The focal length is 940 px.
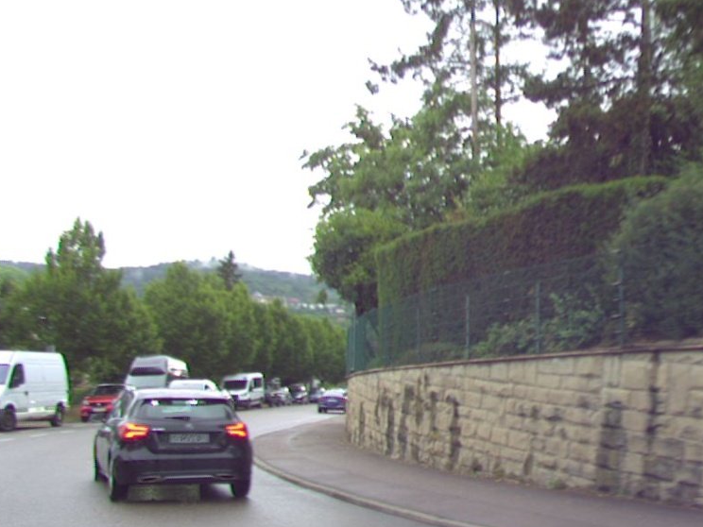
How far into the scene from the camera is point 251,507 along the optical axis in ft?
40.0

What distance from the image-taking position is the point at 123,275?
142 ft

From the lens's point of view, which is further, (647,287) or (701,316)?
(647,287)

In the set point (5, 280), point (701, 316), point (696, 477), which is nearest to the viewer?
point (696, 477)

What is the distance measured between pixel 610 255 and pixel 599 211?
3.36ft

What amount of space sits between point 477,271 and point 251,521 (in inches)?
252

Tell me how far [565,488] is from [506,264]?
4.13 m

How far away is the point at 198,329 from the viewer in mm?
56901

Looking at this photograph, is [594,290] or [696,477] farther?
[594,290]

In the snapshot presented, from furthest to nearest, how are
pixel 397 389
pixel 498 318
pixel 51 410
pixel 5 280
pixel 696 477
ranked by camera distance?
pixel 5 280
pixel 51 410
pixel 397 389
pixel 498 318
pixel 696 477

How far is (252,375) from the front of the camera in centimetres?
7362

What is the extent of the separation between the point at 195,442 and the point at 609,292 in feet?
18.6

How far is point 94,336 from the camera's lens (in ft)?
136

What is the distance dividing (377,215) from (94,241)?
1916 centimetres

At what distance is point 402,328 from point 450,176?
8820 millimetres

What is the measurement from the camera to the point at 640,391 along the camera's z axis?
10989 mm

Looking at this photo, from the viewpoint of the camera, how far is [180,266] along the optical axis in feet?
196

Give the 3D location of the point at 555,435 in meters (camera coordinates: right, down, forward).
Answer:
(2.75, 2.26, 12.42)

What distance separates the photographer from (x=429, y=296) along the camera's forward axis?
18.0 m

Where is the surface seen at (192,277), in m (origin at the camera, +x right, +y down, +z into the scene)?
(-9.15, 0.89, 59.23)

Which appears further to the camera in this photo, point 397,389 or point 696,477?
point 397,389

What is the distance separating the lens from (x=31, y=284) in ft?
142

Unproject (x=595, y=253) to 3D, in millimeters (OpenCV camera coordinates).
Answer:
(3380, -161, 12779)
